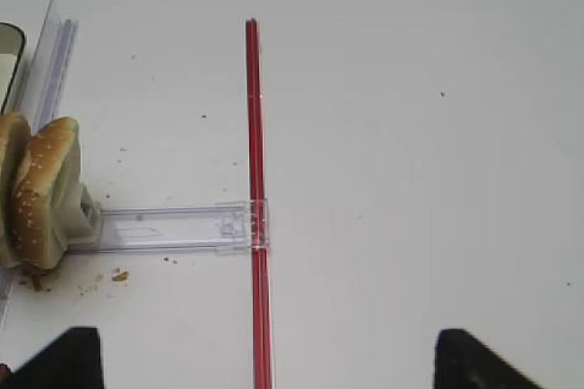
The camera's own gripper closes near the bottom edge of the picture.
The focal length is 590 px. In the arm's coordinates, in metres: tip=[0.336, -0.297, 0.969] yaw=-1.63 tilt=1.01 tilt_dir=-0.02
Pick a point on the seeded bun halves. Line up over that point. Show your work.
Seeded bun halves: pixel (20, 192)
Going straight down, the gripper lands: below the picture
Error right in the picture ≈ -0.141 m
Error up in the picture ≈ 0.156 m
Picture right, in the arm's axes = (cos(yaw), sin(yaw)) = (cos(-1.63), sin(-1.63)) = (-0.059, -0.998)
Picture up, in the arm's axes = (-sin(yaw), cos(yaw)) = (0.998, -0.059)
Move = error right · picture right + error up · picture up = -0.141 · (-0.059, -0.998) + 0.156 · (0.998, -0.059) = (0.164, 0.132) m
New position = tip + move = (0.336, -0.297) + (0.164, 0.132) = (0.500, -0.165) m
Distance to move = √(0.164² + 0.132²) = 0.211 m
Lined up before the move (within 0.02 m)? 0.211 ≥ 0.02, so no
